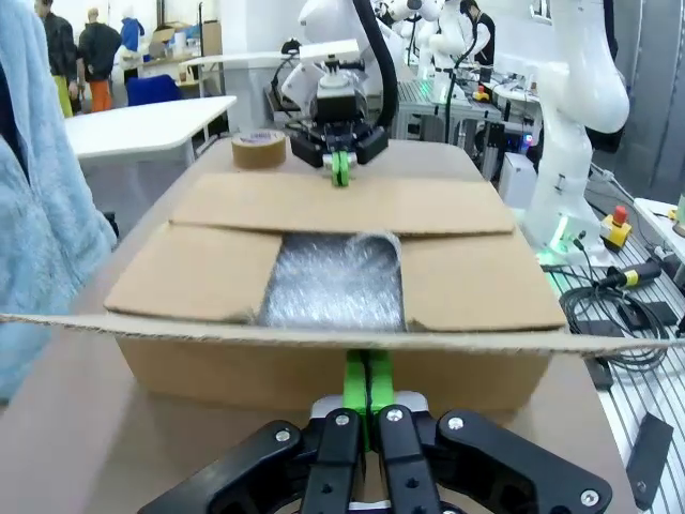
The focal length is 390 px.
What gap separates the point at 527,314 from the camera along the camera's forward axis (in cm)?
26.7

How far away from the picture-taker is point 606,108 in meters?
0.531

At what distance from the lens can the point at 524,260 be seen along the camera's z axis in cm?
32.0

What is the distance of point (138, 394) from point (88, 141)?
106.0 cm

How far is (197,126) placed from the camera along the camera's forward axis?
1.059m

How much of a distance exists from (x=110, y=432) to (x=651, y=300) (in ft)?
3.086

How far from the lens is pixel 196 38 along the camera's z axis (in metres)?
3.633

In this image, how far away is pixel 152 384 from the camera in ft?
1.022

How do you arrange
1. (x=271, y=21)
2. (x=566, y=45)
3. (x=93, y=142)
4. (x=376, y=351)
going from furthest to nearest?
(x=271, y=21)
(x=93, y=142)
(x=566, y=45)
(x=376, y=351)

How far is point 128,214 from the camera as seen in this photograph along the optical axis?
230.2 cm

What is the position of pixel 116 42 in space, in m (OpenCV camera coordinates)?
(-2.382, -2.330, 3.159)

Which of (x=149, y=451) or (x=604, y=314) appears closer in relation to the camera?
(x=149, y=451)

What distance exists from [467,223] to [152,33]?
211.46 inches

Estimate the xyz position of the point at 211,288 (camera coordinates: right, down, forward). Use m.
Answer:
(-0.099, 0.021, 0.286)

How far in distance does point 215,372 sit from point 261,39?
3.809 meters

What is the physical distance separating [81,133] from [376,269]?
1309 mm

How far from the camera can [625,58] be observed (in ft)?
8.565

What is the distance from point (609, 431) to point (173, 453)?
38.9cm

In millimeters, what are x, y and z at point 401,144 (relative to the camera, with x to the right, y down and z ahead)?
(144, -276, 876)

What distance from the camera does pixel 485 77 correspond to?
2.245 meters

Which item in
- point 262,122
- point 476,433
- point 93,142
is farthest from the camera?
point 262,122

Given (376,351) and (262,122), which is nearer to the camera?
(376,351)

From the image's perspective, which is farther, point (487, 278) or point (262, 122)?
point (262, 122)
